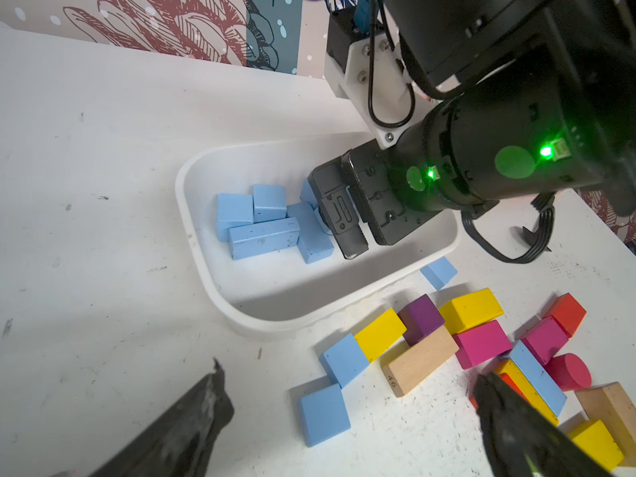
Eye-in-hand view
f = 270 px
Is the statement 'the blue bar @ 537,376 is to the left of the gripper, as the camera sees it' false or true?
false
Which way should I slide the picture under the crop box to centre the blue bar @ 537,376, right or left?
left
